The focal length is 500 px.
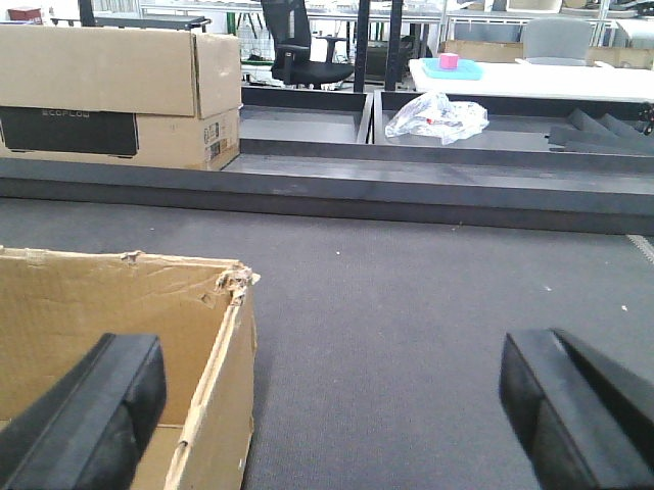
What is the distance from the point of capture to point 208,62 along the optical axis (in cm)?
86.4

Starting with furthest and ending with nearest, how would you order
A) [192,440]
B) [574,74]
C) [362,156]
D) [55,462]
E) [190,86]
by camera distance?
[574,74] → [362,156] → [190,86] → [192,440] → [55,462]

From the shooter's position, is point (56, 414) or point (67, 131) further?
point (67, 131)

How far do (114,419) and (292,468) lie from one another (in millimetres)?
425

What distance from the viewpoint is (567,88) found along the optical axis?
1917mm

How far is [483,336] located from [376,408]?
182mm

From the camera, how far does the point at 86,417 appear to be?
0.259ft

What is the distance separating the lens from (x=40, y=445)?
2.82 inches

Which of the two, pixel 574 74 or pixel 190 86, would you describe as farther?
pixel 574 74

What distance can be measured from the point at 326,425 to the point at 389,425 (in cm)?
6.3

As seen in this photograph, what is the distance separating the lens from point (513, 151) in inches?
42.77

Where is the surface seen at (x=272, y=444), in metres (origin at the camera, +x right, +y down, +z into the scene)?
(-0.052, 0.205, 0.483)

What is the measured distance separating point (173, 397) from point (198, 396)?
0.638 feet

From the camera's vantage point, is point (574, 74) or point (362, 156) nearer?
point (362, 156)

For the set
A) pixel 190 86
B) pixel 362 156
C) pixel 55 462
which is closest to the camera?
pixel 55 462

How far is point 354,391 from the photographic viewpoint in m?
0.54

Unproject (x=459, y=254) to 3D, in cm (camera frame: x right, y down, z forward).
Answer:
(20.6, 4.0, 78.7)

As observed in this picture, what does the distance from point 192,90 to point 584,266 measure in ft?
2.20

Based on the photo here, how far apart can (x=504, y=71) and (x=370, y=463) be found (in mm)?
2057

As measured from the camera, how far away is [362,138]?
1.43 metres

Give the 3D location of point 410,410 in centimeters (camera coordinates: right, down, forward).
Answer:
(8.5, 18.7, 52.1)

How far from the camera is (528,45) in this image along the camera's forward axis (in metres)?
3.23

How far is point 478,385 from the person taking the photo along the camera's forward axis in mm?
554
